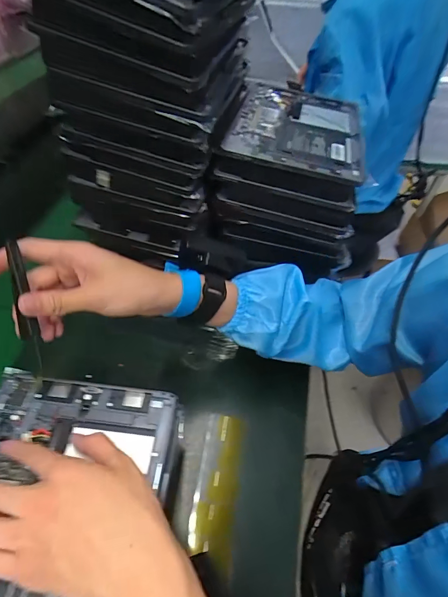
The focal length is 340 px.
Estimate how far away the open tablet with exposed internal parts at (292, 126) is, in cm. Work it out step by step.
Edge pixels: (225, 136), (363, 174)
Physical span across the view ≈ 19.7 cm
Apparent span = sqrt((363 - 225)^2 + (174 - 136)^2) = 143 px
Distance from the camera = focal length * physical span / apparent span = 340 * 19.7 / 143 = 46.8 cm
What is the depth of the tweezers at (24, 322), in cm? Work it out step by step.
Edge pixels: (12, 240), (40, 381)
Physical span across the view ≈ 11.5 cm
Apparent span = sqrt((40 - 12)^2 + (381 - 240)^2) = 144 px
Distance from the camera = focal length * physical span / apparent span = 340 * 11.5 / 144 = 27.2 cm
